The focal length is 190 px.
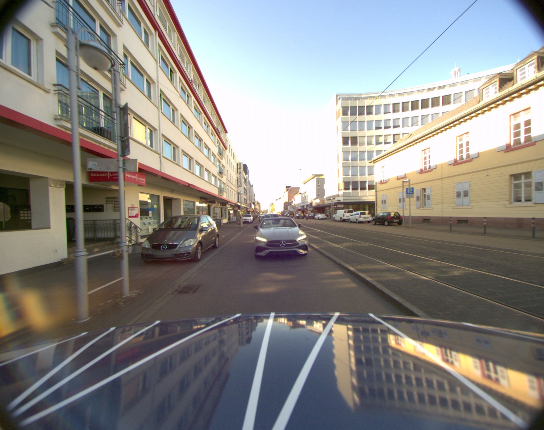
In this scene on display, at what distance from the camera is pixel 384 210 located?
26629mm

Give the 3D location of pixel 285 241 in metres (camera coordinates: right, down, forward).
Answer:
(0.37, 0.74, 5.81)

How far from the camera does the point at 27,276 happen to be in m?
5.07

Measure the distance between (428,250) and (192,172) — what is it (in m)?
17.5

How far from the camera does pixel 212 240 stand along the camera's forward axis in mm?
8135

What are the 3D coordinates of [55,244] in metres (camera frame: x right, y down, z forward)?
(-6.60, 0.84, 5.80)

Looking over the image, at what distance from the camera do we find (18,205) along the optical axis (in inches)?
331

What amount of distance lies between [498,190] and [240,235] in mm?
19040

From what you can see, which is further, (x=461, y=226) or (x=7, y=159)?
(x=461, y=226)

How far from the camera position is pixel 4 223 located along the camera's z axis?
617cm

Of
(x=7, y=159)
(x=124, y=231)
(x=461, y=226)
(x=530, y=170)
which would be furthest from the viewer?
(x=461, y=226)

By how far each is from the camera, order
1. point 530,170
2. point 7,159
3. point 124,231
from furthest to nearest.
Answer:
point 530,170 > point 124,231 > point 7,159

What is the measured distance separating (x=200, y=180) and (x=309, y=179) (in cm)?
6154

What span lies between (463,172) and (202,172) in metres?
23.9

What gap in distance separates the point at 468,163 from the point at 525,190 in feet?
13.0

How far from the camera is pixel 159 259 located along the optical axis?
220 inches

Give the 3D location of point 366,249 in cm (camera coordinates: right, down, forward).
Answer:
(374, 131, 767)

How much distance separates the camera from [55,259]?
579 cm

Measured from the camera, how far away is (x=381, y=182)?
89.4 feet

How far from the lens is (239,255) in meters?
7.85

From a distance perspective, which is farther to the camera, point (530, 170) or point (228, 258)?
point (530, 170)

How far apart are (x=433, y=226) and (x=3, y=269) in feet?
78.9

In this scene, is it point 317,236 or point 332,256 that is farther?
point 317,236
